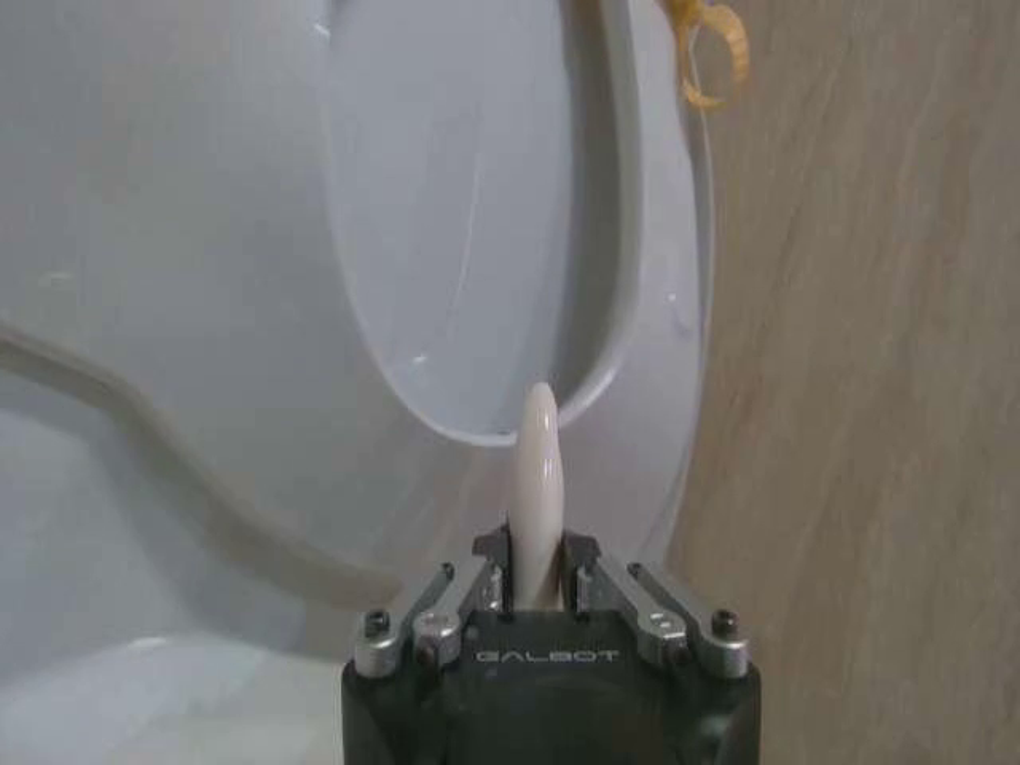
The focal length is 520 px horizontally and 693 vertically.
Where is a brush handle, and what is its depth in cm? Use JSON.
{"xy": [539, 494], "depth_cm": 17.9}
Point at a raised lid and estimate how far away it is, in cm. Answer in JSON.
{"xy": [174, 239], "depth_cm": 16.3}
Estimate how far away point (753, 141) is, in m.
0.750
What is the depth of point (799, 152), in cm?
69.4
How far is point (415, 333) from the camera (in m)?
0.280
